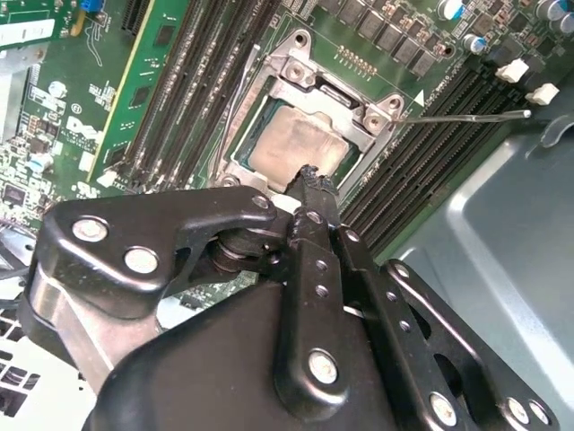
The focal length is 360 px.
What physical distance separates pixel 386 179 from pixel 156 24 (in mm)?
135

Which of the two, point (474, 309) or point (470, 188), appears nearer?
point (474, 309)

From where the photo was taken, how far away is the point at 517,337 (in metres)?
0.14

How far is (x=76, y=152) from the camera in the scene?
7.74 inches

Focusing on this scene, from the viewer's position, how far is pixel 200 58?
16.7cm

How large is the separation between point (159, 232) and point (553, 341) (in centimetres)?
14.1

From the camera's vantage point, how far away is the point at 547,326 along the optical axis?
132 millimetres

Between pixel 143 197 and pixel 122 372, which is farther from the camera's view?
pixel 143 197

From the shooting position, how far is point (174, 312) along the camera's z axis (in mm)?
275

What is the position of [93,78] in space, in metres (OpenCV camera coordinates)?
(-0.095, -0.067, 0.175)

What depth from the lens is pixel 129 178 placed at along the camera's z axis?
0.635 feet

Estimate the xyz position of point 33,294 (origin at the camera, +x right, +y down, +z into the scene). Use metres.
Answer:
(-0.050, 0.016, 0.070)

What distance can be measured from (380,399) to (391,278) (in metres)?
0.05

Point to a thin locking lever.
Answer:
[473, 118]

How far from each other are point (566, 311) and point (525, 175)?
0.07 m

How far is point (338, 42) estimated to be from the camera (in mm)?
164

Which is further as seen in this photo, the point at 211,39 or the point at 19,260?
the point at 19,260

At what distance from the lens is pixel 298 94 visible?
171 millimetres
